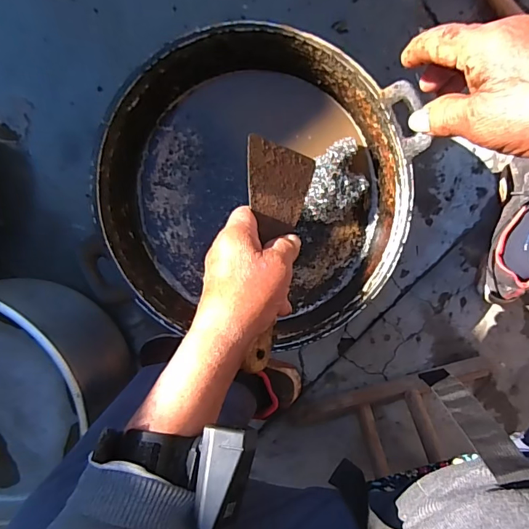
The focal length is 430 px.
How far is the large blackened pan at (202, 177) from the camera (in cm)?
55.9
